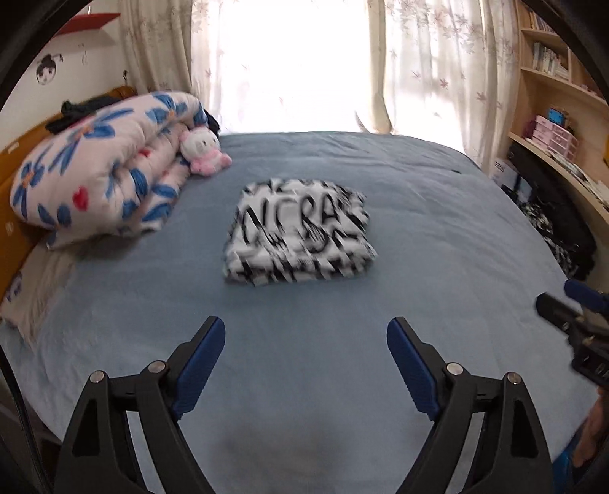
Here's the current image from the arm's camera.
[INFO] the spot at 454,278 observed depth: 43.2 centimetres.
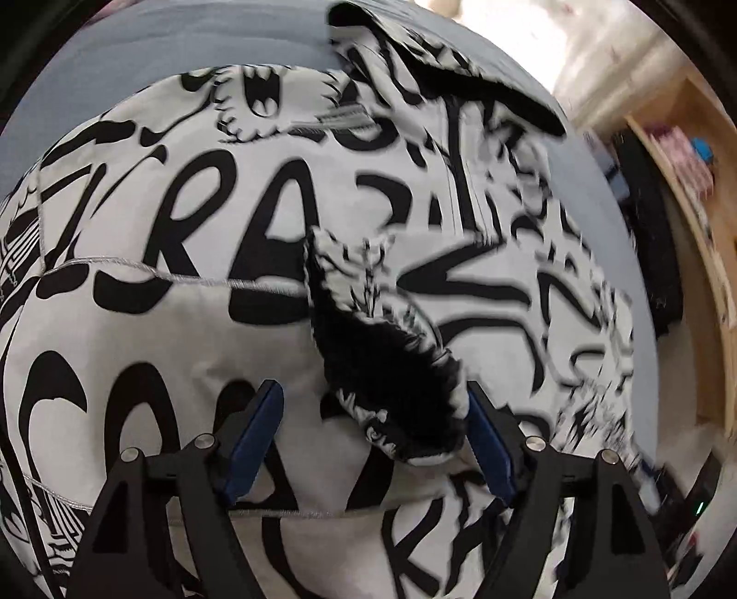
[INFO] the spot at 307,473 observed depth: 10.5 centimetres.
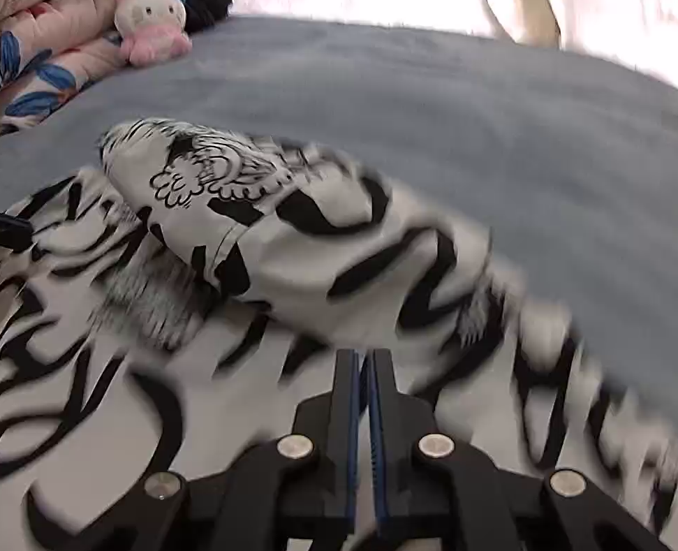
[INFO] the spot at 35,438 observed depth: 16.6 centimetres.
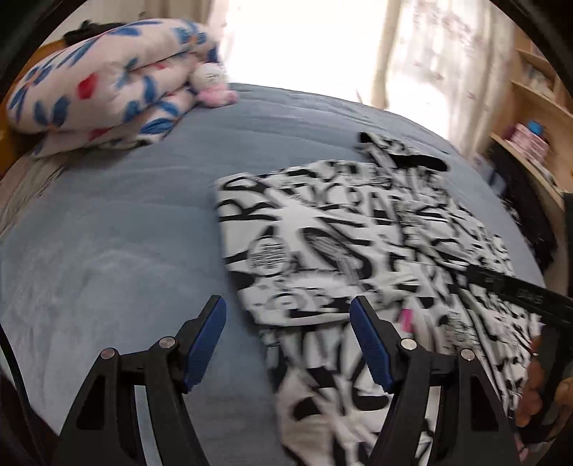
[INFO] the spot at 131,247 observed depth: 25.3 centimetres.
